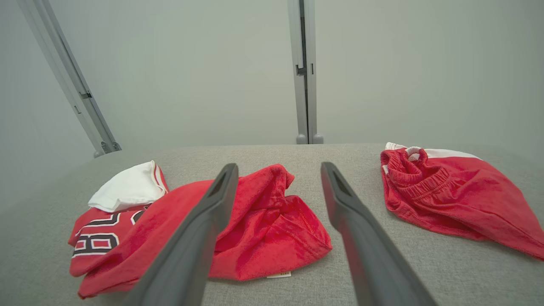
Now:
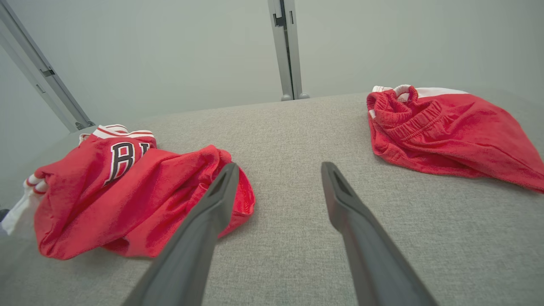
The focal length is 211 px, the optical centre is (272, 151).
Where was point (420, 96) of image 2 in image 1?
[429, 156]
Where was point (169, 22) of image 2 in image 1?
[202, 64]
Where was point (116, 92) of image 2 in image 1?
[144, 118]
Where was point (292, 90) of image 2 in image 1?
[307, 130]
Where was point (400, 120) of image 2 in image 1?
[412, 180]
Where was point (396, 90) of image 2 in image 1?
[407, 150]
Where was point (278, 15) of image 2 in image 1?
[300, 66]
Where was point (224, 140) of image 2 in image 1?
hidden
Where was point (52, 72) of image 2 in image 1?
[89, 95]
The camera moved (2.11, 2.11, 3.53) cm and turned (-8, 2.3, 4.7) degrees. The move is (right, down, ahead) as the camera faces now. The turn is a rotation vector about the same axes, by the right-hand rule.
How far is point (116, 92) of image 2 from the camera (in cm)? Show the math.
In image 1: (144, 118)
Lens distortion: small
Corrected for the turn = (144, 118) rotated by (8, -2.3, -4.7) degrees = (124, 97)
Shift in x = 124 - 116 = 8 px, too small to triangulate
Depth ≈ 88.5 cm
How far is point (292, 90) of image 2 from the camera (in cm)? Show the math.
In image 1: (307, 130)
Lens distortion: small
Corrected for the turn = (307, 130) rotated by (8, -2.3, -4.7) degrees = (296, 97)
Shift in y = 97 - 90 = 7 px, too small to triangulate
Depth ≈ 78.9 cm
